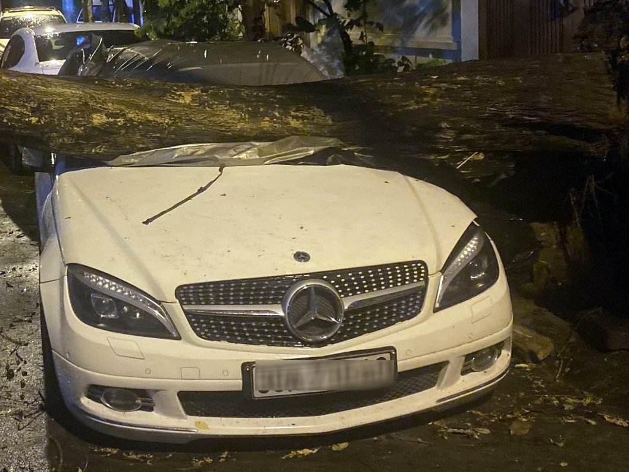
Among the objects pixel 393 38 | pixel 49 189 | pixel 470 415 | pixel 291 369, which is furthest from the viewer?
pixel 393 38

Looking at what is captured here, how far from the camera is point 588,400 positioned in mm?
4158

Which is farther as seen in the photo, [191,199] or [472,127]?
[472,127]

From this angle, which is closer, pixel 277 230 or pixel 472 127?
pixel 277 230

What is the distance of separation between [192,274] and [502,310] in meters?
1.29

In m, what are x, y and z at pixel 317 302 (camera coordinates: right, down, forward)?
(0.01, 0.25, 3.43)

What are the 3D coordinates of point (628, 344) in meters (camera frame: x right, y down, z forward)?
(1.59, 0.55, 4.66)

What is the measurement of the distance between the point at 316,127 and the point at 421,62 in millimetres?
5695

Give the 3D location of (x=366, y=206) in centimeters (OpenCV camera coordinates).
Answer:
(23, -13, 408)

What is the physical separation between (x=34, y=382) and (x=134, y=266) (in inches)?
52.1

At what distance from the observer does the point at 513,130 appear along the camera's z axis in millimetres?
5095

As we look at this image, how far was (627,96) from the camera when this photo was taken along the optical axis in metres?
5.06

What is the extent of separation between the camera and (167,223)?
3.80m

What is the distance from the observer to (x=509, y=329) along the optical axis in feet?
12.5

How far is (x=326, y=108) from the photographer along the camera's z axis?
5002mm

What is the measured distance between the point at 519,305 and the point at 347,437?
5.97 feet

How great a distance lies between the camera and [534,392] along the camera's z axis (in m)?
4.27

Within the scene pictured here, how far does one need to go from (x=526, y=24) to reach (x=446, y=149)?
307cm

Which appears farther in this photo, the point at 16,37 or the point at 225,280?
the point at 16,37

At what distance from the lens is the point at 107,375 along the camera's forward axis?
332 cm

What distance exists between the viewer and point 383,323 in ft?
11.5

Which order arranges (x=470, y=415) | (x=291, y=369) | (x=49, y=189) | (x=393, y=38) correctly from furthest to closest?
(x=393, y=38) > (x=49, y=189) > (x=470, y=415) > (x=291, y=369)

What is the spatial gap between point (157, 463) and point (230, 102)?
82.7 inches
